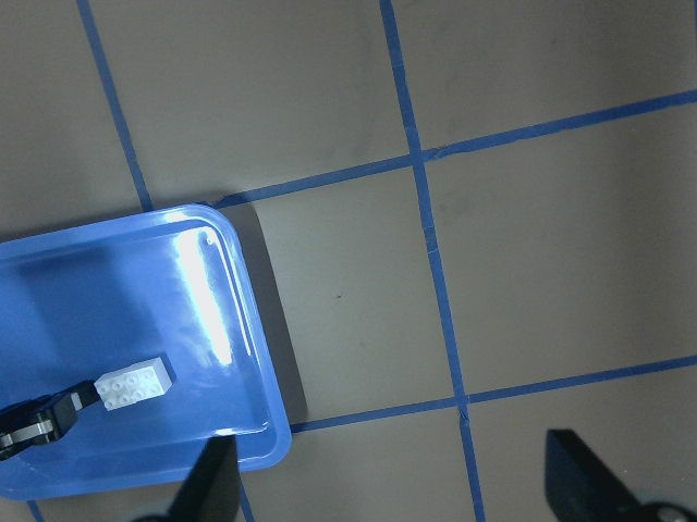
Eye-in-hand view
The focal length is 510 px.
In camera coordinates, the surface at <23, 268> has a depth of 48 centimeters.
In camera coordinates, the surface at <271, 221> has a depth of 46 centimeters.
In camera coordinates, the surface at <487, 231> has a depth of 45 centimeters.
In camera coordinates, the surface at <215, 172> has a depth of 45 centimeters.
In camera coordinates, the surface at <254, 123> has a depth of 43 centimeters.
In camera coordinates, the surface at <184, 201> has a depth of 46 centimeters.
